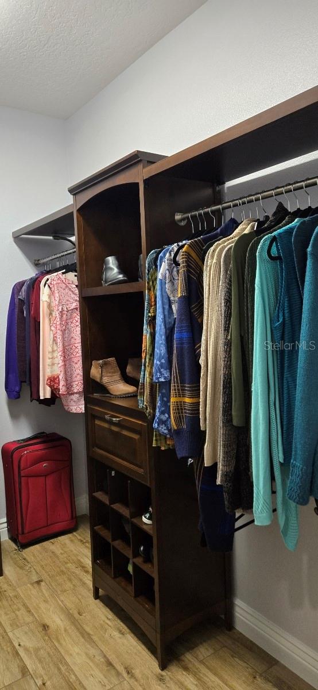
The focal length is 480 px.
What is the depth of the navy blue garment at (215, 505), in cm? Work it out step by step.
Opposite edges: (214, 466), (219, 552)
Physical size: about 27.7 cm
Apparent size = sqrt((219 - 214)^2 + (552 - 466)^2) = 86 px
Distance = focal length * physical size / apparent size = 480 * 27.7 / 86 = 154.6 cm
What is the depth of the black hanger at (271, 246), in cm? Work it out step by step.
Opposite edges: (273, 234), (280, 261)
Physical size: about 7.0 cm
Apparent size = sqrt((280 - 273)^2 + (261 - 234)^2) = 28 px
Distance = focal length * physical size / apparent size = 480 * 7.0 / 28 = 120.0 cm
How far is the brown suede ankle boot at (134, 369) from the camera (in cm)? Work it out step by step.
Opposite edges: (139, 357), (136, 381)
Physical size: about 10.4 cm
Apparent size = sqrt((139 - 136)^2 + (381 - 357)^2) = 24 px
Distance = focal length * physical size / apparent size = 480 * 10.4 / 24 = 208.0 cm
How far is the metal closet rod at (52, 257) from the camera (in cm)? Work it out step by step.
Opposite edges: (34, 263), (75, 250)
Physical size: about 26.6 cm
Apparent size = sqrt((75 - 34)^2 + (263 - 250)^2) = 43 px
Distance = focal length * physical size / apparent size = 480 * 26.6 / 43 = 296.9 cm
